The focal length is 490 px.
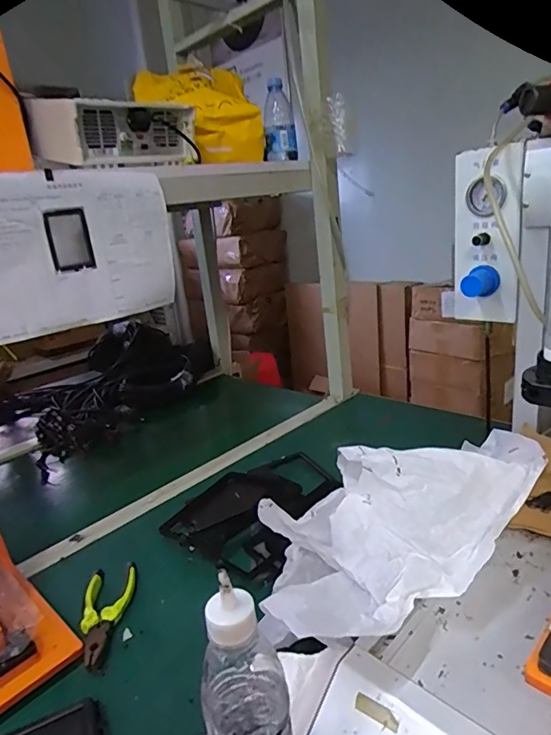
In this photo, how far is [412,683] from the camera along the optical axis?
0.33 meters

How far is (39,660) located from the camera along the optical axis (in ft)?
1.69

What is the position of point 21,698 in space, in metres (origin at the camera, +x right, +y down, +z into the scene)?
(-0.253, 0.330, 0.486)

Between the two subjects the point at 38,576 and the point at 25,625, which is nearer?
the point at 25,625

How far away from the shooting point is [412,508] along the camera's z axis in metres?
0.45

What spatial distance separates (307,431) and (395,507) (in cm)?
60.3

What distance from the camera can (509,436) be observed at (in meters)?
0.60

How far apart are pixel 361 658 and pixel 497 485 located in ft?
0.64

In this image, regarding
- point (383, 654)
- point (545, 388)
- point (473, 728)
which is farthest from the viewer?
point (545, 388)

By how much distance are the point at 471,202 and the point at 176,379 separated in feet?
3.04

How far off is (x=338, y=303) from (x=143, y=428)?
0.60 meters

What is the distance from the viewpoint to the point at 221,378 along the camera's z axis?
1.48 metres

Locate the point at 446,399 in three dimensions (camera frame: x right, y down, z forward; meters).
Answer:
(0.726, 0.134, 2.063)

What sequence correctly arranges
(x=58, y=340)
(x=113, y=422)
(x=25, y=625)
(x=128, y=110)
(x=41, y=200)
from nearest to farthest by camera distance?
(x=25, y=625) → (x=41, y=200) → (x=128, y=110) → (x=113, y=422) → (x=58, y=340)

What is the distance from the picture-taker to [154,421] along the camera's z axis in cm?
129.4

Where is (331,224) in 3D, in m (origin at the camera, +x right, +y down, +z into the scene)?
(0.116, -0.295, 1.003)

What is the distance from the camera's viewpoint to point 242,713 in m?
0.33

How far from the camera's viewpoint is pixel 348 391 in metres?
1.17

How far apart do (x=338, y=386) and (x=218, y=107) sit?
632 millimetres

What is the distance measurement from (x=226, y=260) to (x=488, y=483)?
7.461 feet

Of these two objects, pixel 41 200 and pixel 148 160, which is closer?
pixel 41 200

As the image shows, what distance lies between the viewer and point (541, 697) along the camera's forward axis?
12.08 inches

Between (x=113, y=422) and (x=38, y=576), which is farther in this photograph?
(x=113, y=422)
